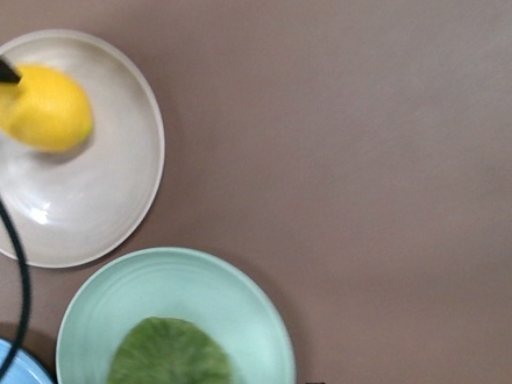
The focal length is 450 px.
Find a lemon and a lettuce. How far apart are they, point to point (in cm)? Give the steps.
Lemon: pixel (41, 108), depth ≈ 33.4 cm
Lettuce: pixel (172, 383), depth ≈ 36.9 cm
Gap in the image plane ≈ 23.7 cm
Depth gap = 36.9 - 33.4 = 3.5 cm
Straight-line distance = sqrt(gap in the image plane^2 + depth gap^2) = sqrt(23.7^2 + 3.5^2) = 24.0 cm
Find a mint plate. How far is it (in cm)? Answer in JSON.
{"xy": [178, 282], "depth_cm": 37.2}
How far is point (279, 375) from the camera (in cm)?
35.3
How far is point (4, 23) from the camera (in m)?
0.411
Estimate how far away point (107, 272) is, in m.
0.376
